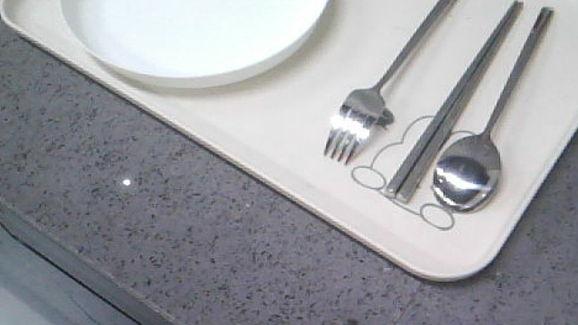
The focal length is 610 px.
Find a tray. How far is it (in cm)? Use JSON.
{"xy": [264, 122], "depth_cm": 37.9}
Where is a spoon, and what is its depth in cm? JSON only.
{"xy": [468, 171], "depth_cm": 35.1}
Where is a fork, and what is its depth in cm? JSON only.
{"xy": [363, 110], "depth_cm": 36.9}
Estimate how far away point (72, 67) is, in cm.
40.3
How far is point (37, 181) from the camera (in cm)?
35.8
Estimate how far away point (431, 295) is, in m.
0.322
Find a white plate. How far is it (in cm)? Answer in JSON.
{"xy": [179, 11], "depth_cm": 42.5}
